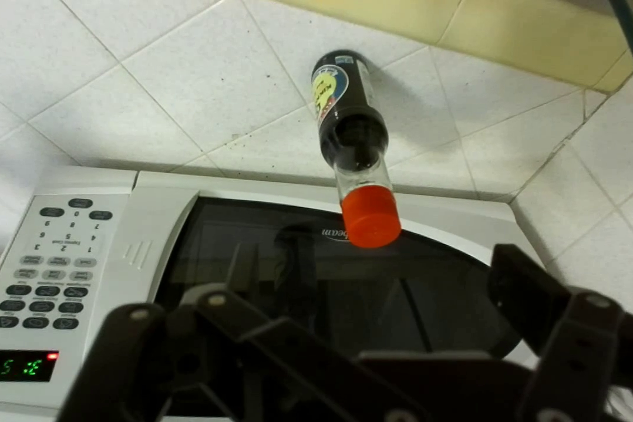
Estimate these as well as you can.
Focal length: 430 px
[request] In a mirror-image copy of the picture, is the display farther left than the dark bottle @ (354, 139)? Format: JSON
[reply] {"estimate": "no"}
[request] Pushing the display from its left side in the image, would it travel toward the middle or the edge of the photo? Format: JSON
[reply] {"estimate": "the middle"}
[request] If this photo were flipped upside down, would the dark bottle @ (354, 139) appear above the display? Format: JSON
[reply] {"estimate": "no"}
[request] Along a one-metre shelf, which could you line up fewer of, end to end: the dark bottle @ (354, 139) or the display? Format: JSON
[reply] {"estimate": "the dark bottle"}
